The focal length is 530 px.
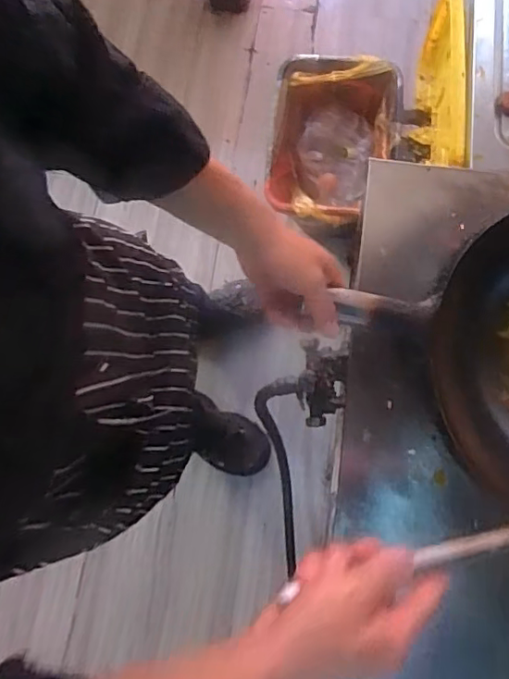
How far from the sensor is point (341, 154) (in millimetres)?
1160

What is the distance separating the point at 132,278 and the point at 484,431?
440 millimetres

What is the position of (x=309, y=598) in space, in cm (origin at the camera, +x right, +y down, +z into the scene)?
(4.7, 16.9, 45.8)

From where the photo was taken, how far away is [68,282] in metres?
0.38

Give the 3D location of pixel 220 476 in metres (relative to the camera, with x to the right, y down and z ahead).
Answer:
(-0.063, 0.302, 1.567)

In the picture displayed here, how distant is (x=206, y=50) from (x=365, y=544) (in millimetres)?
1548

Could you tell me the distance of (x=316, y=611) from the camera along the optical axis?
1.457 feet

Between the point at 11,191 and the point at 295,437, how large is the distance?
1.34 metres

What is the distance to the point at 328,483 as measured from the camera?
1.53 meters

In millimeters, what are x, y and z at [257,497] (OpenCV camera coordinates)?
(31, 350, 1548)

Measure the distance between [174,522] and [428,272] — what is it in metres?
1.09

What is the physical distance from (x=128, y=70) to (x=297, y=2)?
130.5 centimetres

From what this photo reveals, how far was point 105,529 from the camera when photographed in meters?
0.74

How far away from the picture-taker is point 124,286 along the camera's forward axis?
647 millimetres

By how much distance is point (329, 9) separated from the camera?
1.43 meters

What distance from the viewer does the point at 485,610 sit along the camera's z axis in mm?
666

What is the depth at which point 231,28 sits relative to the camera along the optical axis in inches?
58.51
